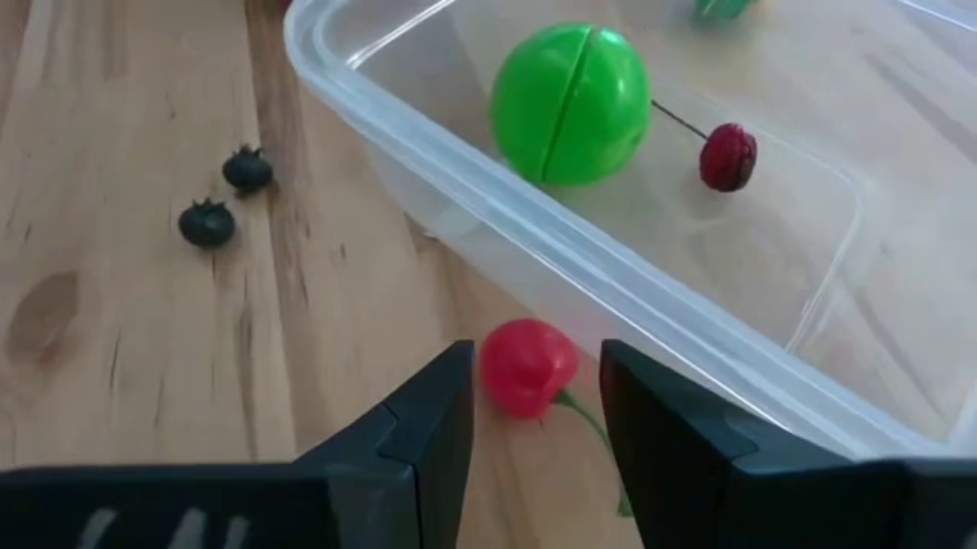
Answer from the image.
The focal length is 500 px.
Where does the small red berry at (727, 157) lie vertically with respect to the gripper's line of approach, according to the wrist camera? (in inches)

1.3 in up

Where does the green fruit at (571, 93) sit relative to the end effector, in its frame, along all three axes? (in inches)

0.5 in right; 2.2 in up; 2.5 in forward

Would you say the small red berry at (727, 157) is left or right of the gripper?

Right

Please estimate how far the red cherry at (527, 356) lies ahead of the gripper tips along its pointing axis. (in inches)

1.0 in

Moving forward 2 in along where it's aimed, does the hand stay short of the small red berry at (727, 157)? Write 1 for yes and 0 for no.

1

